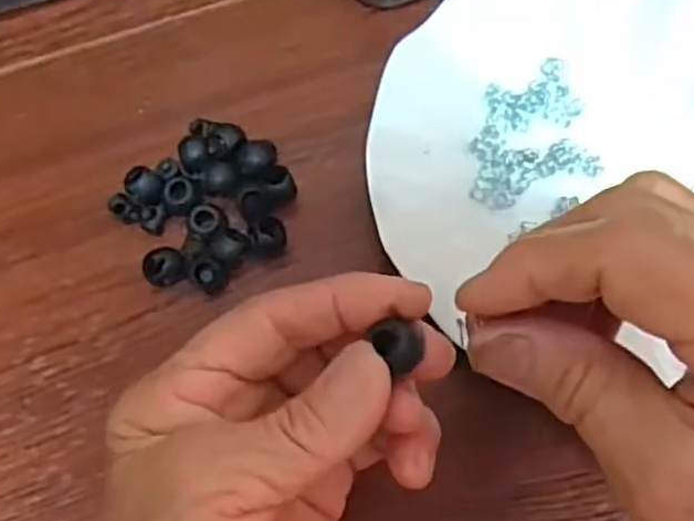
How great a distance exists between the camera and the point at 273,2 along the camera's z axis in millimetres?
342

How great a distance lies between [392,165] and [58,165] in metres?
0.14

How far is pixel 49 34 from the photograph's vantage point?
0.34 metres

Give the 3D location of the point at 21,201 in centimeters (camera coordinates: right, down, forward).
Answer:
(-13.5, -2.4, 31.6)

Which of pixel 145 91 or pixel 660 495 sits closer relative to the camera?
pixel 660 495

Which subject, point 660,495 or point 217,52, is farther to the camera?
point 217,52

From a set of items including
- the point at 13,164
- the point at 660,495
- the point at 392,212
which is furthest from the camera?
the point at 13,164

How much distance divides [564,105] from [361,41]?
9.4 cm

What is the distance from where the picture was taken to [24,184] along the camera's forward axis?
319 mm

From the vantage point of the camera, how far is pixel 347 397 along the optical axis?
0.638 feet

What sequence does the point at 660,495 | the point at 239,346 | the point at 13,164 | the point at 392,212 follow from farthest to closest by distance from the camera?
the point at 13,164 → the point at 392,212 → the point at 239,346 → the point at 660,495

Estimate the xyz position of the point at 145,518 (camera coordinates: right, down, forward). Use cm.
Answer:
(-4.8, 6.2, 18.1)

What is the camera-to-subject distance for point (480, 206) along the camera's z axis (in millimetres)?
301

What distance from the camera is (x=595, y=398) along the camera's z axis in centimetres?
17.4

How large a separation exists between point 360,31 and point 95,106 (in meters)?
0.12

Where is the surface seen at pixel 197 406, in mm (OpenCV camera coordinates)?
(-40, 39, 201)

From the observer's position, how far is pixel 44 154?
1.057 ft

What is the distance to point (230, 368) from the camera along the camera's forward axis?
8.06 inches

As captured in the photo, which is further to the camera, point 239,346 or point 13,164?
point 13,164

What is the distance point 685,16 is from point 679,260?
191 millimetres

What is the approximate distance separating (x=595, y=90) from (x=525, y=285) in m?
0.17

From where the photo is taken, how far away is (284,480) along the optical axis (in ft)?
0.62

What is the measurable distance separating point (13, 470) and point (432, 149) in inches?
7.92
